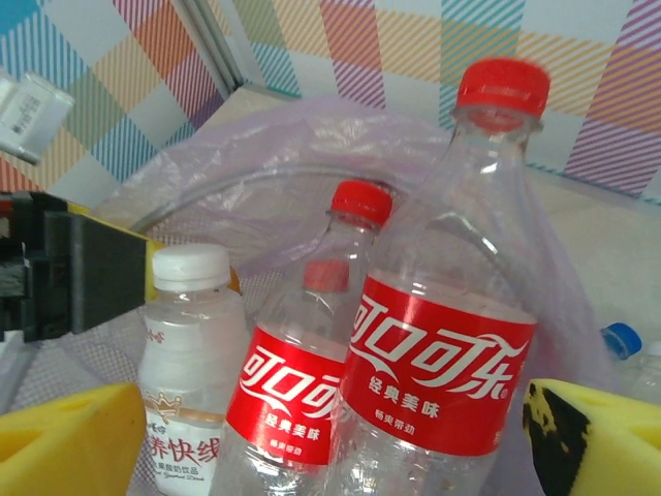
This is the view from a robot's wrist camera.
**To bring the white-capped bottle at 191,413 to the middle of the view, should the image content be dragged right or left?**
right

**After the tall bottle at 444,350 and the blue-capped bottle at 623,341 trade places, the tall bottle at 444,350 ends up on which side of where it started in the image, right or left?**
right

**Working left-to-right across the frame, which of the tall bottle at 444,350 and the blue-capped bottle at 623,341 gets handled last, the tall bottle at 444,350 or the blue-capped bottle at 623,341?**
the blue-capped bottle

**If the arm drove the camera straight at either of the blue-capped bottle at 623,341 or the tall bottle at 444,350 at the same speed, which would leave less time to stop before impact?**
the tall bottle

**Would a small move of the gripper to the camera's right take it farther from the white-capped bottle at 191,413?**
yes

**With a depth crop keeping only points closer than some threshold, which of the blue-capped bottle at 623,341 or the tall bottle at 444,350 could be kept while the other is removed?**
the tall bottle

